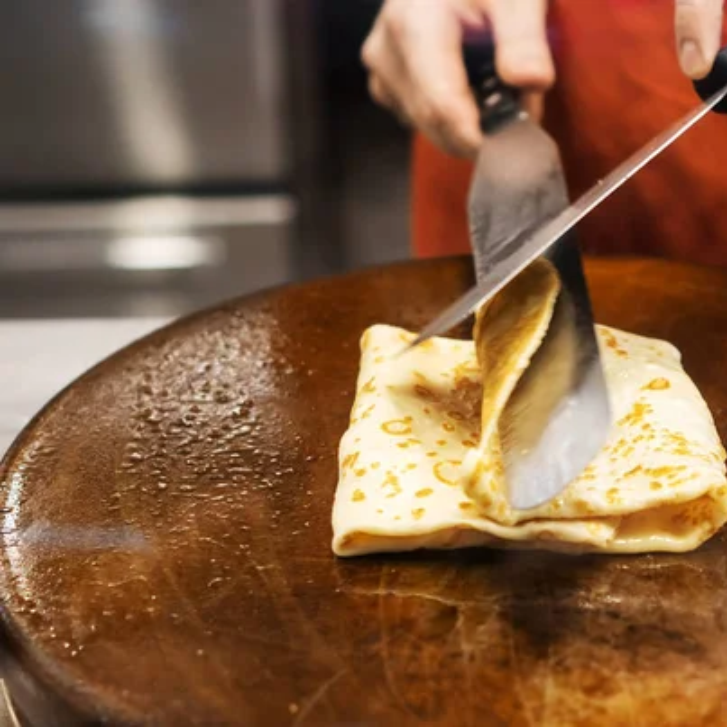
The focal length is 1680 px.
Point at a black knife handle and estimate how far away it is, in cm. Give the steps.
Location: (489, 83)
Edge pixels: (473, 36), (502, 123)
Apparent size = √((502 − 473)² + (123 − 36)²) = 92 px
Physical size ≈ 4.5 cm
Distance from the camera = focal length × physical size / apparent size = 1680 × 4.5 / 92 = 82.2 cm
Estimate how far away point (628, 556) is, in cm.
59.5
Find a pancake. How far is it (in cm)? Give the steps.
Location: (459, 446)
Edge pixels: (343, 435), (722, 457)
Apparent size = √((722 − 343)² + (457 − 435)²) = 380 px
Physical size ≈ 13.8 cm
Distance from the camera = focal length × physical size / apparent size = 1680 × 13.8 / 380 = 61.0 cm
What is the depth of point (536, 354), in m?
0.628
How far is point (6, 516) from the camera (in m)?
0.601
